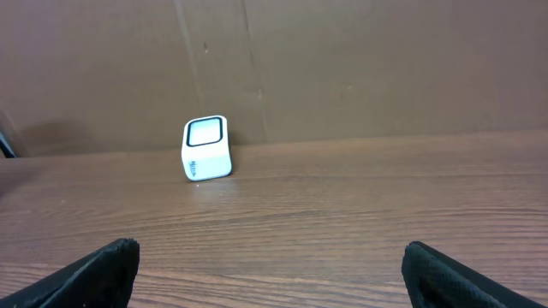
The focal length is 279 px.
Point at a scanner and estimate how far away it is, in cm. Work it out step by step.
Pixel: (206, 148)
Edge pixels: (182, 151), (229, 145)
Apparent size = sqrt((229 - 182)^2 + (151 - 145)^2) = 47 px
Real size ≈ 8.7 cm
Depth = focal length * real size / apparent size = 279 * 8.7 / 47 = 51.6 cm
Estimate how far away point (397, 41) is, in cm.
51.2
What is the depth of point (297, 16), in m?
0.522
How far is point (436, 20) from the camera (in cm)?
48.4
